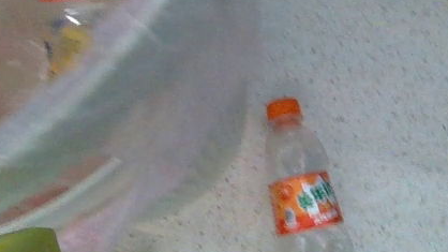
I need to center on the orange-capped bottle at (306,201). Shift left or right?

right

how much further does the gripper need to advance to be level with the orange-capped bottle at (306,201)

182 mm

